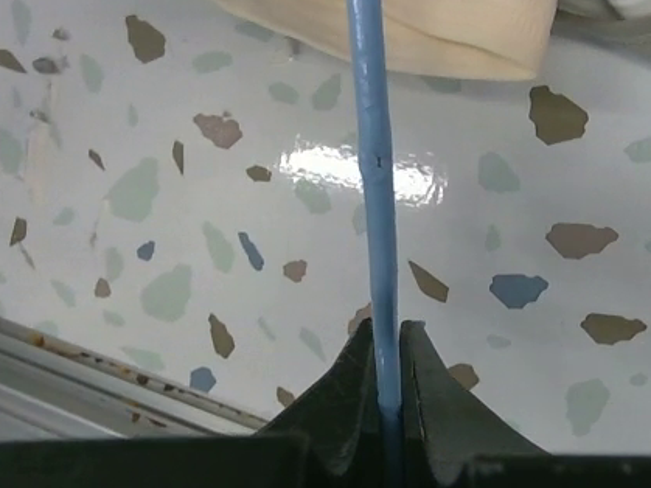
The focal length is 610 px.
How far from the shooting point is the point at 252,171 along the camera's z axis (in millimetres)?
232

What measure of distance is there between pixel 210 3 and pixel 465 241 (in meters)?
0.122

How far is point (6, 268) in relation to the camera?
311 millimetres

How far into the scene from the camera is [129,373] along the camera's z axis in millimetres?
295

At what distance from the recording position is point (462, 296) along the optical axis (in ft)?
0.675

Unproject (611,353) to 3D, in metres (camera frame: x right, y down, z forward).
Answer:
(0.092, 0.035, 0.187)

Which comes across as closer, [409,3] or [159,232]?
[409,3]

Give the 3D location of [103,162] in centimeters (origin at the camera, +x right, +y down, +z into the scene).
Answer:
(-9.0, -3.3, 26.4)

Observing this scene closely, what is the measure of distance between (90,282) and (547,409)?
0.204 meters

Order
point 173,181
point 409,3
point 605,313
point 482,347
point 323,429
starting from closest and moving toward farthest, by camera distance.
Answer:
point 323,429 → point 409,3 → point 605,313 → point 482,347 → point 173,181

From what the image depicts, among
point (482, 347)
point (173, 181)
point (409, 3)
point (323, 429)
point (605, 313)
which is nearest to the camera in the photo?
point (323, 429)

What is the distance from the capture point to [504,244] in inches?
7.66

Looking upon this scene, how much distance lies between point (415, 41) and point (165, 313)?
0.556 feet

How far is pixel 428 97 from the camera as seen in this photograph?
0.635ft

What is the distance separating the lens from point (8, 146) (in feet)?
0.942

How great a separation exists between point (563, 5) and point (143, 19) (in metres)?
0.154

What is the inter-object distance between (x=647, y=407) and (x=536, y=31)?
0.126 meters

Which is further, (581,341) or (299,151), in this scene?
(299,151)

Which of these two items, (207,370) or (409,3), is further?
(207,370)

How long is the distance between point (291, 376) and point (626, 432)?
5.05 inches

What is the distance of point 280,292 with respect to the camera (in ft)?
0.790

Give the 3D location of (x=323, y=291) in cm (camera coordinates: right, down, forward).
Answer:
(0.0, 1.8, 23.1)

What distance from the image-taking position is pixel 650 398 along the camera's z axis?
18.5 centimetres
